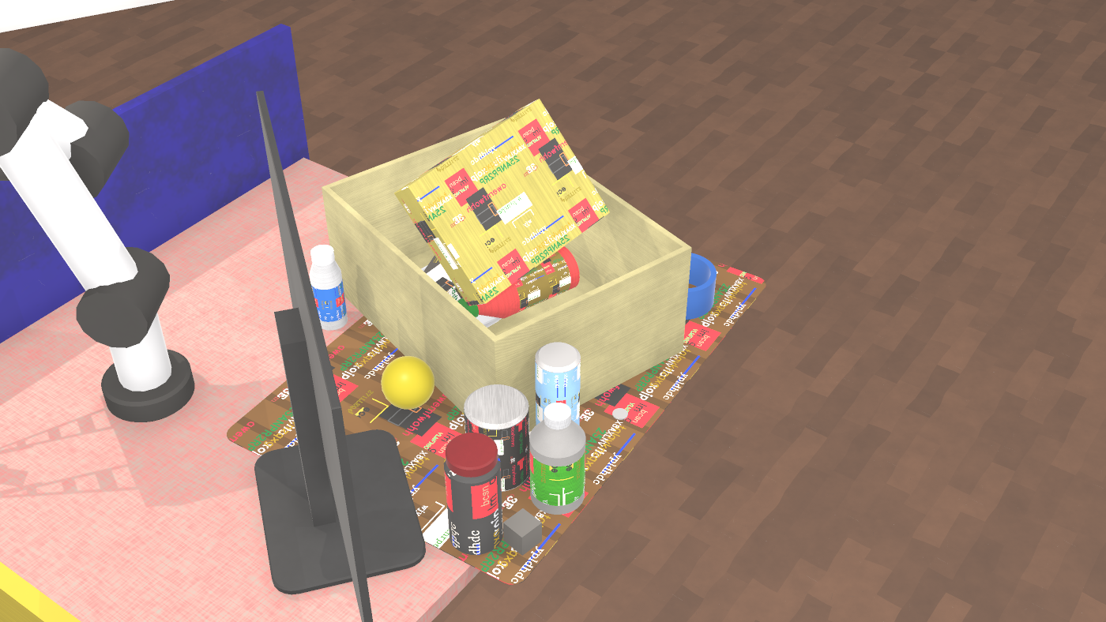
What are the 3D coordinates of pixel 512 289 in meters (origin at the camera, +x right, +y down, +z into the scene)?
(-0.053, -0.028, 1.605)

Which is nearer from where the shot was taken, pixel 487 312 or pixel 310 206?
pixel 487 312

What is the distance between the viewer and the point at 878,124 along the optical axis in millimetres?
3315

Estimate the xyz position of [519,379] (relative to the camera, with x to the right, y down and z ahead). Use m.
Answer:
(-0.040, 0.081, 1.469)

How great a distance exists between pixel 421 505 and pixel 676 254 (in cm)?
43.5

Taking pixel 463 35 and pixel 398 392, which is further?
pixel 463 35

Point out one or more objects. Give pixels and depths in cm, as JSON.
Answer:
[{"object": "bottle", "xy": [532, 286], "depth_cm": 162.1}]

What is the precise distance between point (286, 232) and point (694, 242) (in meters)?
1.746

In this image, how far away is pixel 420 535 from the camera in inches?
54.83

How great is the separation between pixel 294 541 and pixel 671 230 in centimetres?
170.7

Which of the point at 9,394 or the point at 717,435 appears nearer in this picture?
the point at 9,394

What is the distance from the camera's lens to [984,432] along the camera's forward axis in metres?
2.408

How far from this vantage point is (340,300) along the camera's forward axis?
5.477 feet

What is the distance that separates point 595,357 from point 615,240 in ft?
0.664

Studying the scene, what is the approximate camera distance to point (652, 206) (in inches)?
118.63

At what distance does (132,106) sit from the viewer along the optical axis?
1710 mm

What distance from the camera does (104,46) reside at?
3.664 meters

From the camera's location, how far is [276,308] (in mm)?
1727
